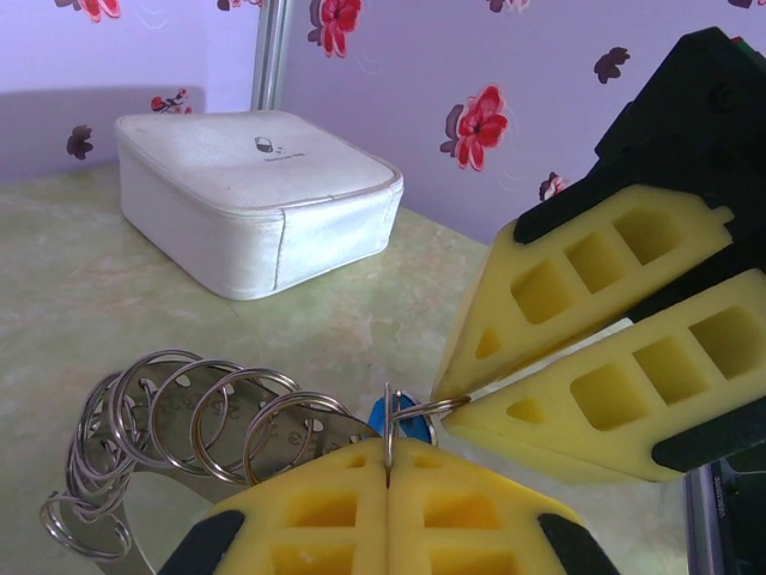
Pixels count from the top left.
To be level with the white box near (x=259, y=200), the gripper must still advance 31.9 cm.
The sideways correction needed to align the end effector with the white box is 11.4 cm left.
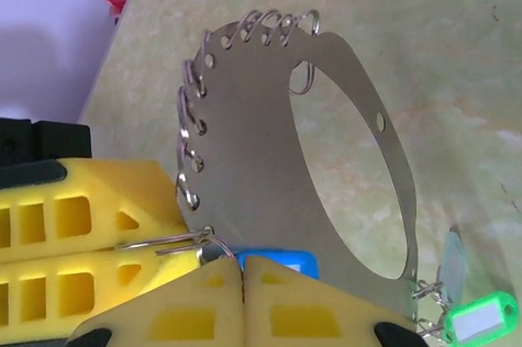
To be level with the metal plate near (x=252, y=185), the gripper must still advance 3.2 cm.
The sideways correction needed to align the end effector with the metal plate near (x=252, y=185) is 0.3 cm right.
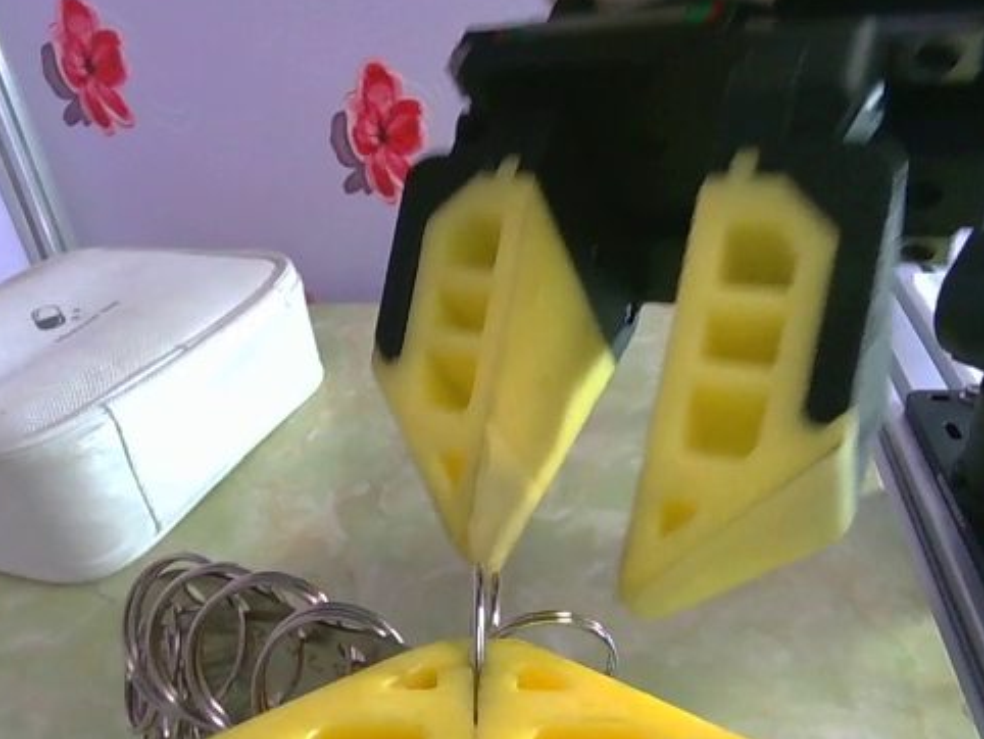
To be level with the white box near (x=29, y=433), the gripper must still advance 25.4 cm.
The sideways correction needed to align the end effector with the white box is 22.0 cm left.
